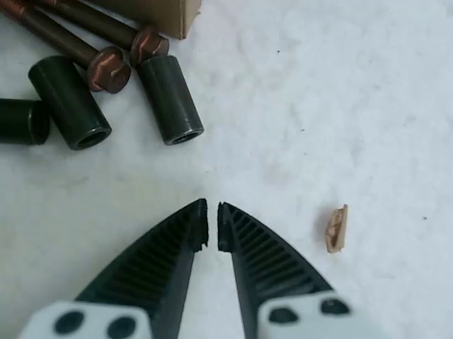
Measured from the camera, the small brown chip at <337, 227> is 13.9 centimeters away.
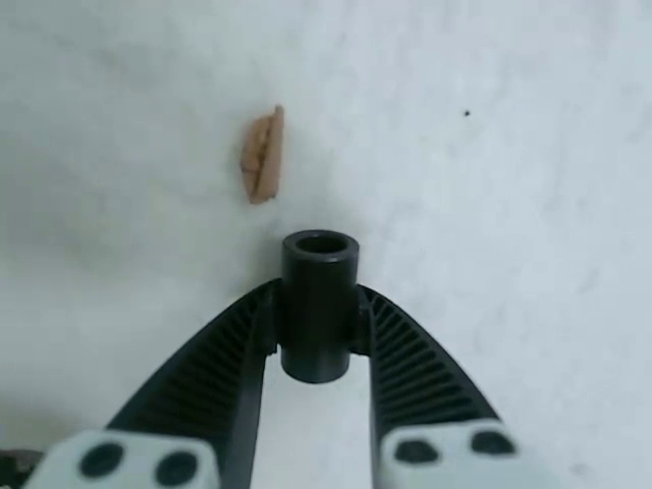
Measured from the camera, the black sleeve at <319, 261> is 10.5 centimeters away.
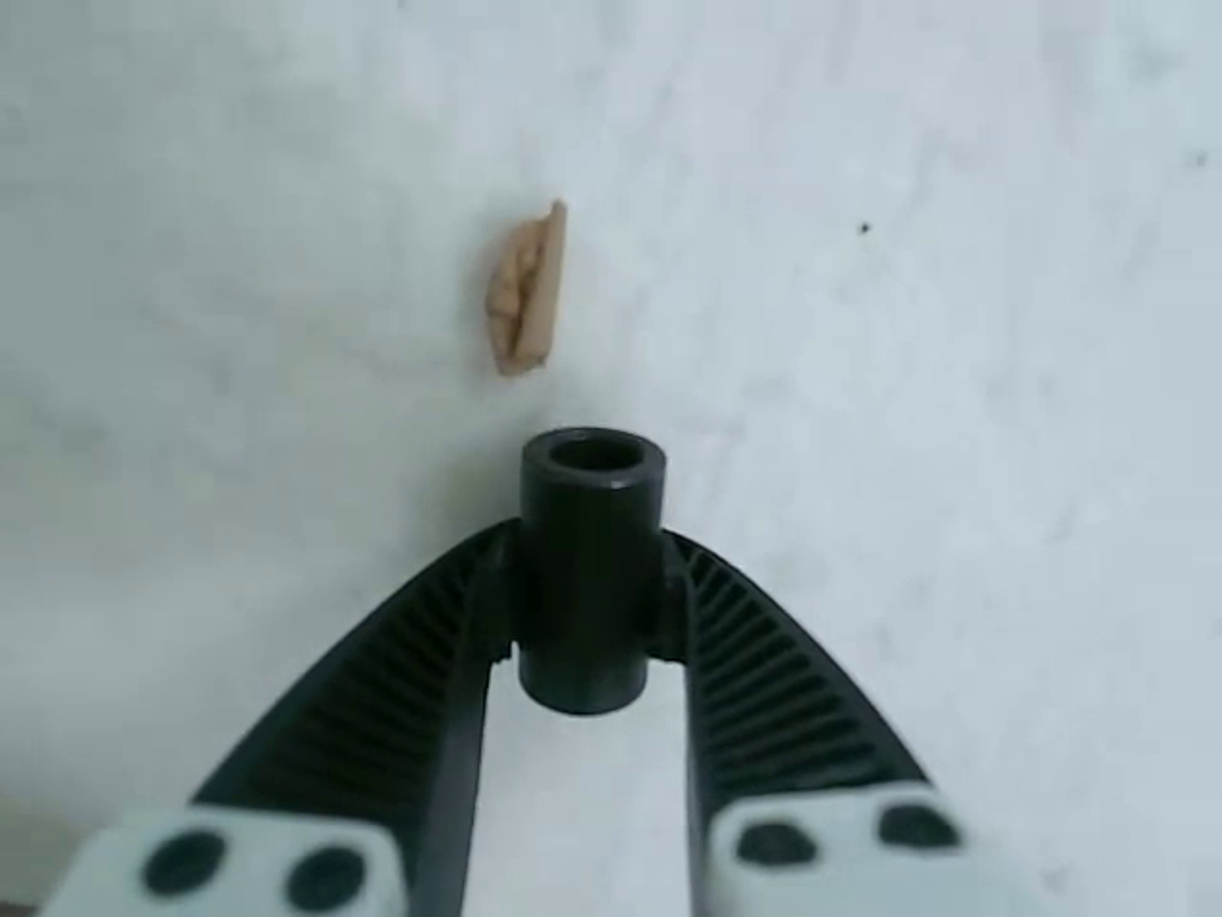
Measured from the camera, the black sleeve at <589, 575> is 11.3 centimeters away.
